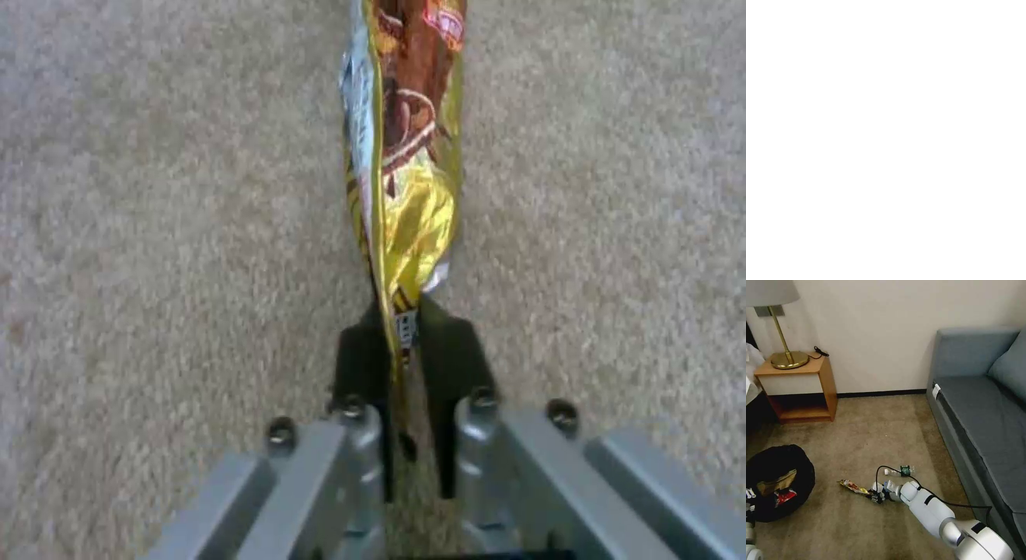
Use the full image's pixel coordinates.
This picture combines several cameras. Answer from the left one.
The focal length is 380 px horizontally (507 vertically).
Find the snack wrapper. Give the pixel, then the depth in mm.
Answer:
[404, 195], 127 mm

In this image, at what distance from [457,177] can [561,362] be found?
0.059 meters

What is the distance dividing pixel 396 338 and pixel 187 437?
0.066 meters

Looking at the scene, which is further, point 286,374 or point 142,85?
point 142,85

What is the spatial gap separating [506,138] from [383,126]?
59 mm

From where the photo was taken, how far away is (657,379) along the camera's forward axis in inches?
4.89

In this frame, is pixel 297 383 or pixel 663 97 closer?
pixel 297 383

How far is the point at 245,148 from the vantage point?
15.3 cm

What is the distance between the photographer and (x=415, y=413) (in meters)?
0.121

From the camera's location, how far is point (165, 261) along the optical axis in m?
0.133

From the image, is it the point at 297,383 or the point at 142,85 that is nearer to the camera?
the point at 297,383

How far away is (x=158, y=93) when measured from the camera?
16.3 cm

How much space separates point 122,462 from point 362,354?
73mm

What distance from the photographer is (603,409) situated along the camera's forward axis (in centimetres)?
12.0

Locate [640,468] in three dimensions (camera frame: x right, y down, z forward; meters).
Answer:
(0.048, 0.026, 0.068)

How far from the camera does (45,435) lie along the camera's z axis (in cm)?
11.0

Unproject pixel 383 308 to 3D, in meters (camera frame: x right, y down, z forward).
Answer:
(0.003, 0.008, 0.120)

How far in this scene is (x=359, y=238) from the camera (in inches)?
5.34
